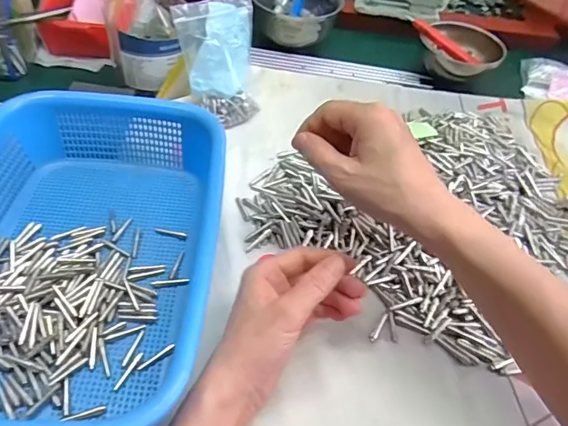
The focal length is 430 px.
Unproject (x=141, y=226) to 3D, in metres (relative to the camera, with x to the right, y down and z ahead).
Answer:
(-0.127, 0.012, 0.378)

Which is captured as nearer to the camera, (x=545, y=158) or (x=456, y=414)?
(x=456, y=414)

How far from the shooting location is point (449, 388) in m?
0.32

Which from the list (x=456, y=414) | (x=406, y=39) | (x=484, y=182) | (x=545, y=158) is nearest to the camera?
(x=456, y=414)

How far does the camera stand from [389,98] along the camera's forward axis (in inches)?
21.56

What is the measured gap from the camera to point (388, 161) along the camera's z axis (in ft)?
0.87

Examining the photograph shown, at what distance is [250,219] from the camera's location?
405mm

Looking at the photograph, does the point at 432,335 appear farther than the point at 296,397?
Yes

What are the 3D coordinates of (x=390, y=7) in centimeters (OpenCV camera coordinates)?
(15.4, -29.9, 64.3)

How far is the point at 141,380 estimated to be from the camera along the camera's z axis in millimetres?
295

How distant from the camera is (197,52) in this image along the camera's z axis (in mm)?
440

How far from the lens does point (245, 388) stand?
0.26m

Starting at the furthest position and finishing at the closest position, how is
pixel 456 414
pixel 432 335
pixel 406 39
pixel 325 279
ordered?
pixel 406 39, pixel 432 335, pixel 456 414, pixel 325 279

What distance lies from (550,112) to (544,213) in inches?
6.70

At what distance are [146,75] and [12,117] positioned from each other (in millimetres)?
150

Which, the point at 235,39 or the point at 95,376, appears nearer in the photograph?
the point at 95,376

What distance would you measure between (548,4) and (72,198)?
2.463ft

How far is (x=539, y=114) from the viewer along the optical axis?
1.809 ft

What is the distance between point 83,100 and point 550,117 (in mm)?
534

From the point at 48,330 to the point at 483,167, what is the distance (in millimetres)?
422

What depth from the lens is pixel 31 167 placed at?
0.39m

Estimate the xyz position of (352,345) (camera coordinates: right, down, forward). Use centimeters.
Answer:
(5.2, 10.1, 33.4)

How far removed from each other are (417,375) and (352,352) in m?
0.05
